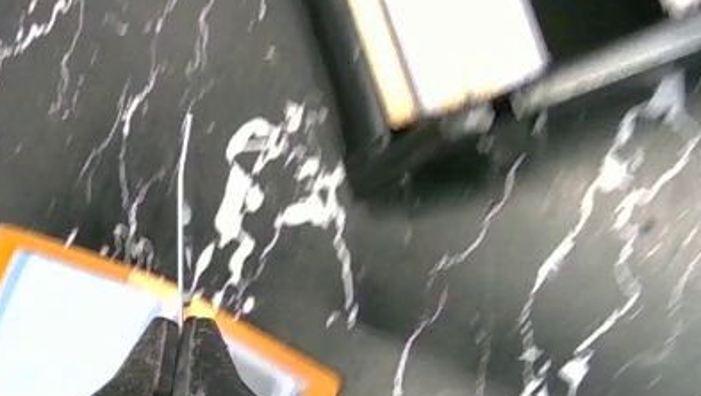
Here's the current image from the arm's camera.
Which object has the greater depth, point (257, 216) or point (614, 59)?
point (257, 216)
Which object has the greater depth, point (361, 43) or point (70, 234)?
point (70, 234)
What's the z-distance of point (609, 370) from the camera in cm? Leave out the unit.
27.8
